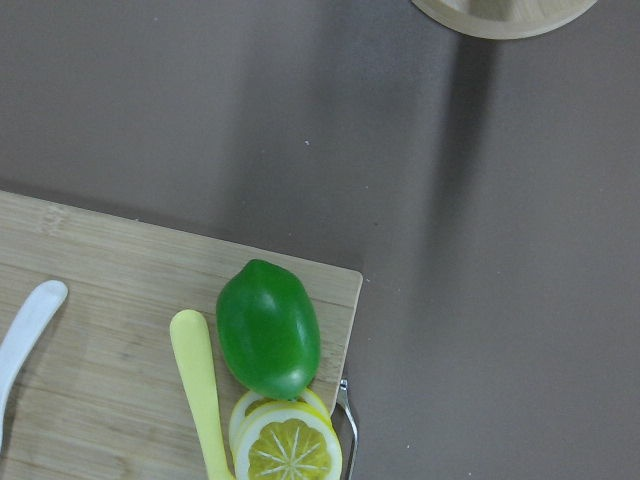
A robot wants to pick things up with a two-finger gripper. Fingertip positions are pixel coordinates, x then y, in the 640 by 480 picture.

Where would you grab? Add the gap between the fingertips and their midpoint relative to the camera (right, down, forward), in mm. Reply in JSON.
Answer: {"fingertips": [[210, 339], [336, 309]], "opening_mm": 71, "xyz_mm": [-26, 47, 253]}

